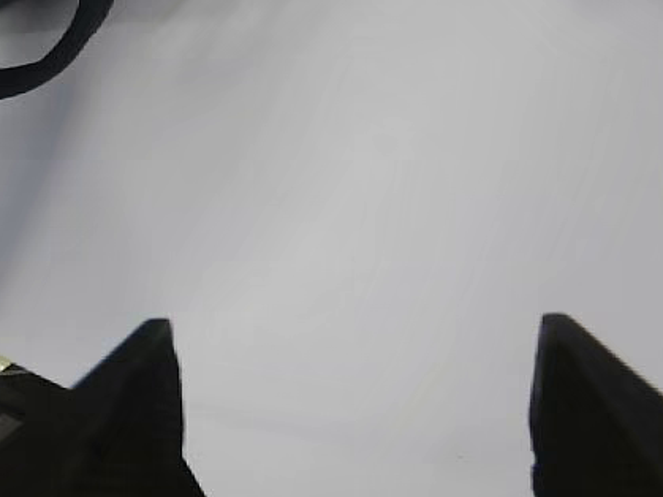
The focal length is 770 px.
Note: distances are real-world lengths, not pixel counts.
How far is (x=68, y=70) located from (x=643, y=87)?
0.334 metres

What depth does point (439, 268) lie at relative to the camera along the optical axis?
430mm

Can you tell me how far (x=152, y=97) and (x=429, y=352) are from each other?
21.8cm

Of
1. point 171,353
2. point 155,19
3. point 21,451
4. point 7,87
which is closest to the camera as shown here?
point 21,451

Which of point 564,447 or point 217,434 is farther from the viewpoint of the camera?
point 217,434

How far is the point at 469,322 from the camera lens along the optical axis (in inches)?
16.74

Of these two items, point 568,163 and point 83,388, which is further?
point 568,163

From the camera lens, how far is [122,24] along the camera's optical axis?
0.465 metres

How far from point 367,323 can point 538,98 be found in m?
0.160

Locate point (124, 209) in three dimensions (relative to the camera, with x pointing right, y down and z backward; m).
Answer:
(-0.119, -0.023, -0.453)

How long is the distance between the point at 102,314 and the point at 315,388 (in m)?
0.128

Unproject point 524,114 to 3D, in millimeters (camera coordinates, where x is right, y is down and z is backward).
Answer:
(110, -76, -434)

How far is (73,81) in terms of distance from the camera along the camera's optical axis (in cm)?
46.5

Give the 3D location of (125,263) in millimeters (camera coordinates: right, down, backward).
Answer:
(-117, 8, -449)

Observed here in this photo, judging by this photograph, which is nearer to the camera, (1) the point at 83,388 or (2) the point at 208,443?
(1) the point at 83,388

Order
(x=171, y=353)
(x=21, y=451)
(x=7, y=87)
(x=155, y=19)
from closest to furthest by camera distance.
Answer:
(x=21, y=451) → (x=171, y=353) → (x=7, y=87) → (x=155, y=19)

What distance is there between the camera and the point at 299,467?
0.427 metres

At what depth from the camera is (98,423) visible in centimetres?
9.1

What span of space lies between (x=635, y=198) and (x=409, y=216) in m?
0.124

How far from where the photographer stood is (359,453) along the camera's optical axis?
424 mm

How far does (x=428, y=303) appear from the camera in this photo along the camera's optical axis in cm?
42.9

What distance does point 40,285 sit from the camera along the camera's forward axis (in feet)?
1.487

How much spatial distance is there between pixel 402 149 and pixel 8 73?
207 millimetres
